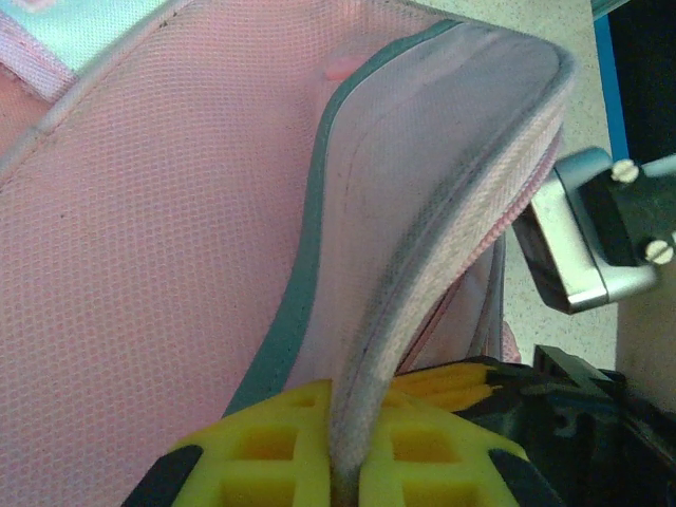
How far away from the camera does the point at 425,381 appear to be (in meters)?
0.132

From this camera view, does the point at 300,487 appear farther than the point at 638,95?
No

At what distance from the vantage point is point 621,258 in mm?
101

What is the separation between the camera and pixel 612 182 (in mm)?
99

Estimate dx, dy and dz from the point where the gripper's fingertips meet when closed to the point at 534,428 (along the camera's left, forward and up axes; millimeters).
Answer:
(-47, 7, -9)

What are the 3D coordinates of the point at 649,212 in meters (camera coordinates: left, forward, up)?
(-0.074, 0.097, 0.010)

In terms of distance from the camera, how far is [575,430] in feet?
0.323

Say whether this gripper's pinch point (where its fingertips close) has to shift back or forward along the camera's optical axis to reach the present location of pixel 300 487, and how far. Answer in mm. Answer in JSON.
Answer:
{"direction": "back", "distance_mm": 38}

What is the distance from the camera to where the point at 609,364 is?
1.382ft

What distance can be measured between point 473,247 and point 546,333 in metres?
0.349

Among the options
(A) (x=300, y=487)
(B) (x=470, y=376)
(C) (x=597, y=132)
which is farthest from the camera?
(C) (x=597, y=132)

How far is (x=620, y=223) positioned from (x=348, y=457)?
8.4 centimetres

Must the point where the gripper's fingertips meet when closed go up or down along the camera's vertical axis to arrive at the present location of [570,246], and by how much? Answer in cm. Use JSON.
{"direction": "up", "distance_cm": 3.6}

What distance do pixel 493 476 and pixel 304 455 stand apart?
27 millimetres

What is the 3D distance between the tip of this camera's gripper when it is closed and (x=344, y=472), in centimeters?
3.0

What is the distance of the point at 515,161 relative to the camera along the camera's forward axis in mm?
74

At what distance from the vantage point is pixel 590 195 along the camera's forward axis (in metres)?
0.104

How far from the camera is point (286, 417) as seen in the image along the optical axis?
72 millimetres

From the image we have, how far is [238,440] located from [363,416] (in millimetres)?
21

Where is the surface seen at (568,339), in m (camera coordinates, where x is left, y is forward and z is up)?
(-0.220, 0.388, -0.082)

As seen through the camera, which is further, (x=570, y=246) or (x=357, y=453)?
(x=570, y=246)

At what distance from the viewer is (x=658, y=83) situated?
1.708 ft

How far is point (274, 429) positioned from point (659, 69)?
67.2 centimetres

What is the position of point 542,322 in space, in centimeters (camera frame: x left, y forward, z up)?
(-18.4, 36.9, -6.3)

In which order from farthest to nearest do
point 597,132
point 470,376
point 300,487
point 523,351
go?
point 597,132 > point 523,351 > point 470,376 > point 300,487

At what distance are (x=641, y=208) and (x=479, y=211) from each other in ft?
0.179

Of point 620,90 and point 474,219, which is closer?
point 474,219
